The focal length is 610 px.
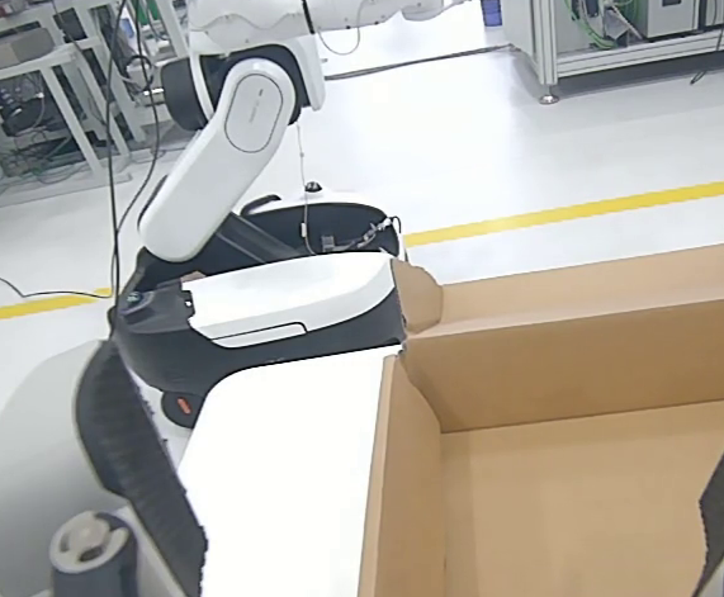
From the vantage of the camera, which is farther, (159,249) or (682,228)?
(682,228)

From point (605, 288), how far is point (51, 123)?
4.336 metres

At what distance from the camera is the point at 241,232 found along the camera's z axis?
1.551 metres

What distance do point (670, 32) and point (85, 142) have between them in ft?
10.196

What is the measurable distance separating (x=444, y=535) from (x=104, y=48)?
3.976 m

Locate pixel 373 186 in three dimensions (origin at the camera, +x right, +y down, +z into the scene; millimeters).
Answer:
(52, -463, 2622)

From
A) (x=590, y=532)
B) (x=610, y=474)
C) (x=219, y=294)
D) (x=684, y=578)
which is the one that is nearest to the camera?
(x=684, y=578)

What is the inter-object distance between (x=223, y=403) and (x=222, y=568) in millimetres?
140

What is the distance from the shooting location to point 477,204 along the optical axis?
228.0cm

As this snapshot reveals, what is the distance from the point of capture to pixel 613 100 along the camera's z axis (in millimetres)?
2816

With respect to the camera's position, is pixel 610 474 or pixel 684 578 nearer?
pixel 684 578

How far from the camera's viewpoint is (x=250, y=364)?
1350 mm

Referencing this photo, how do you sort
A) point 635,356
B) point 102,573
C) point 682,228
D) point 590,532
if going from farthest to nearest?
point 682,228 > point 635,356 > point 590,532 > point 102,573

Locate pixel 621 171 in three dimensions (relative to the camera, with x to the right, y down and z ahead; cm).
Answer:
(97.6, -48.1, 224.7)

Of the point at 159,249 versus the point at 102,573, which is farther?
the point at 159,249

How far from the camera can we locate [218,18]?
1066 mm

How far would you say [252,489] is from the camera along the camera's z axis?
38.6cm

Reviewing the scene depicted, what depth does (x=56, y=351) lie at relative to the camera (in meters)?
2.119

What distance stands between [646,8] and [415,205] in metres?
1.496

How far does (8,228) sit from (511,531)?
350.8 cm

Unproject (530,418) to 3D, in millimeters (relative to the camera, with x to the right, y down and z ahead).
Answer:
(105, 74, 363)

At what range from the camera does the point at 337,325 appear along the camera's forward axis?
1341mm

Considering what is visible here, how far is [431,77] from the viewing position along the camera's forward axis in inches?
144.64
